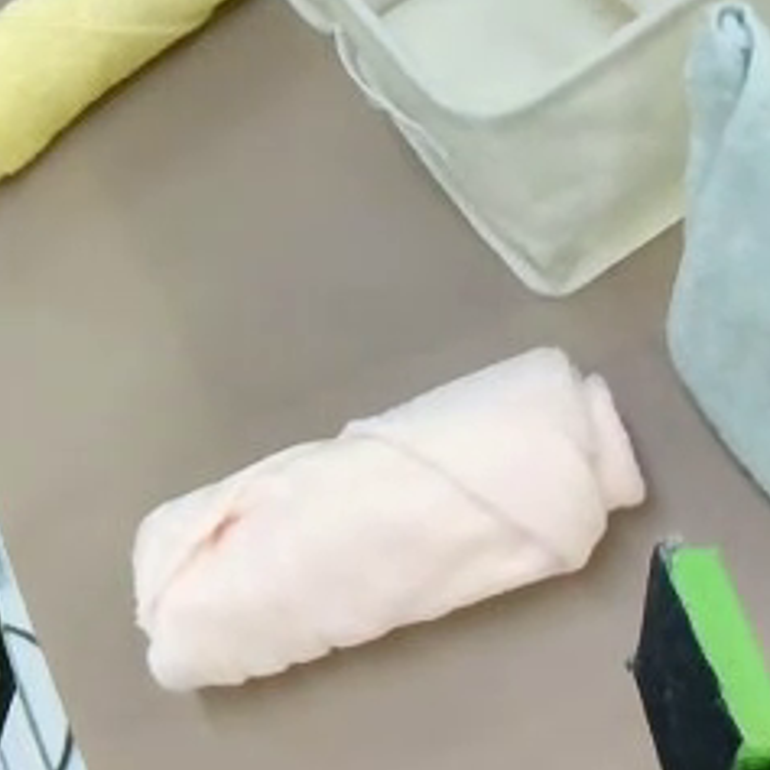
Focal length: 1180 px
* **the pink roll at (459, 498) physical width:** 8.4 cm.
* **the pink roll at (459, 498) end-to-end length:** 21.1 cm.
